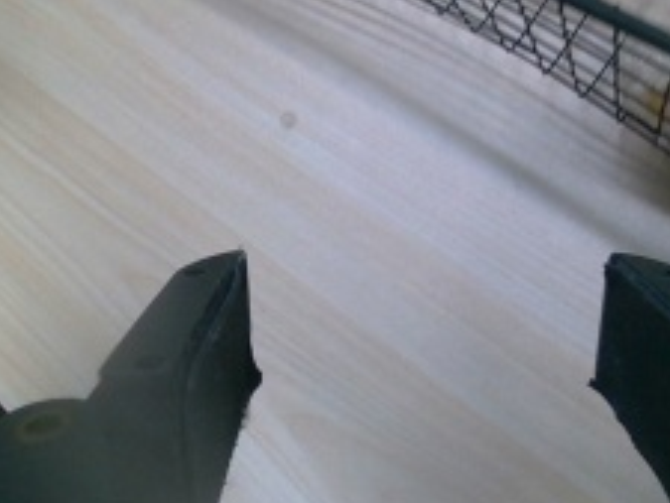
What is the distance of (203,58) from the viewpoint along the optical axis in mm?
243

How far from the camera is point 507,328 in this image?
183 mm

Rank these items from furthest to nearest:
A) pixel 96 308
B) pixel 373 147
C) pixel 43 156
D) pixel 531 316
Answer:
pixel 43 156 > pixel 96 308 > pixel 373 147 > pixel 531 316

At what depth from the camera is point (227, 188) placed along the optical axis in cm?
22.9

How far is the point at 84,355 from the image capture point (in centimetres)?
24.0

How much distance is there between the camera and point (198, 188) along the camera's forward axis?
0.767ft

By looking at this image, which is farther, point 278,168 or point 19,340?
point 19,340

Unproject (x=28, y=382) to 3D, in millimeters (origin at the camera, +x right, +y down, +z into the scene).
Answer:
(-115, 50, 248)

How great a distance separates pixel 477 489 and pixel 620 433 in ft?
0.138

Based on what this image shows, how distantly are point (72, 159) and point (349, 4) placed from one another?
0.124m

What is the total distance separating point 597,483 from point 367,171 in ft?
0.373

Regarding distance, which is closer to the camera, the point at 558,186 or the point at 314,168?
the point at 558,186

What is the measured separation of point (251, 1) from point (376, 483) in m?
0.173

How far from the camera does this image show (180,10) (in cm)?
25.2

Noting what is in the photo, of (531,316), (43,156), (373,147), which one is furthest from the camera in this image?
(43,156)

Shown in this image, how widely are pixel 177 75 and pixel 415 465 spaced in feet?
0.539

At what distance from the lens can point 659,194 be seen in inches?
6.82

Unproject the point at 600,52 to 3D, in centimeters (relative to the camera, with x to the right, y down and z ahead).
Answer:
(7.8, -5.9, 18.7)

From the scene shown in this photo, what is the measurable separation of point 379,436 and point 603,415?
64mm

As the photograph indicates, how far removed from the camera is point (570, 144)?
185 millimetres

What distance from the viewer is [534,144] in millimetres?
189

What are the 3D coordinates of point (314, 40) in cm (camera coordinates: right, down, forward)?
(-0.7, -7.3, 22.6)

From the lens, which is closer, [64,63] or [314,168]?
[314,168]
